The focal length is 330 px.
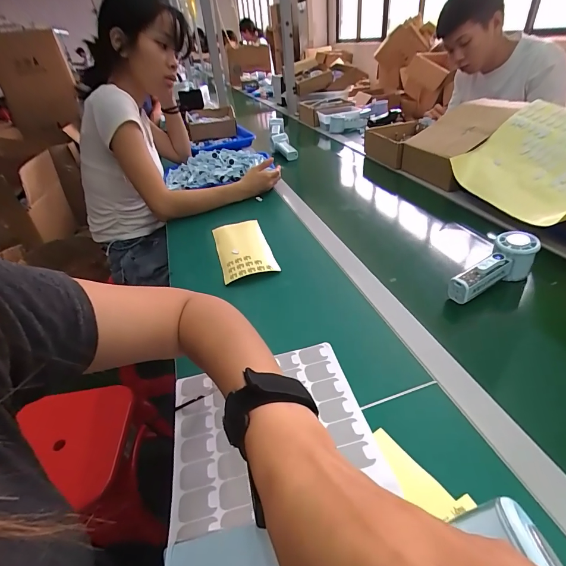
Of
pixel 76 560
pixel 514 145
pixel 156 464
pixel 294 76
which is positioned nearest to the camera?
pixel 76 560

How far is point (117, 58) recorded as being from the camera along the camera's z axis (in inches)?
32.63

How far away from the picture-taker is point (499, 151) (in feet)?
2.33

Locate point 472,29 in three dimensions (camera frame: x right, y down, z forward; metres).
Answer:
(0.683, -0.914, 1.196)

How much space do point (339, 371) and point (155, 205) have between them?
2.064 ft

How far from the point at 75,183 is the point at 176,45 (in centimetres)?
42.5

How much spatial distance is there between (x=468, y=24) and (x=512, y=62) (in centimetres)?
23.5

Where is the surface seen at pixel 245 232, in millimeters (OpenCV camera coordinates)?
(-83, -112, 731)

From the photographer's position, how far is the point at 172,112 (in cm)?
100.5

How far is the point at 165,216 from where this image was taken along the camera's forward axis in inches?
32.00

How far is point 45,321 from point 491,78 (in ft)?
5.09

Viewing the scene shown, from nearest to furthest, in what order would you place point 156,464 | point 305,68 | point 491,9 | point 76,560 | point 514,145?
point 76,560
point 514,145
point 156,464
point 491,9
point 305,68

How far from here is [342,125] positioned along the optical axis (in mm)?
1335

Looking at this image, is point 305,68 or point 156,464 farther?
point 305,68

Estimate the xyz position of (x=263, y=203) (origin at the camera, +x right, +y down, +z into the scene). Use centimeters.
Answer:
(-4.9, -20.4, 84.6)

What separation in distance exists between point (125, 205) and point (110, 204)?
39 mm

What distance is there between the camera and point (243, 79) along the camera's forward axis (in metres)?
2.32

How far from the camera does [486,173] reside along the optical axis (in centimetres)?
72.7

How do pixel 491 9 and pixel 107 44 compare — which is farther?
pixel 491 9

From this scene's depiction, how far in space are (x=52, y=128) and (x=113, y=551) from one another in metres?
0.85

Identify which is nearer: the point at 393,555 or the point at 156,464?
the point at 393,555

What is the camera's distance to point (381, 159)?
3.417 ft

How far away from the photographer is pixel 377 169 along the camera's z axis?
1.02 m
